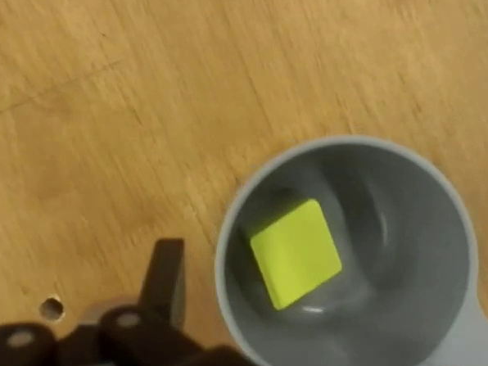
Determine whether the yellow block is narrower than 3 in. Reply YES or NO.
YES
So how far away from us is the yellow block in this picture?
around 9.0 in
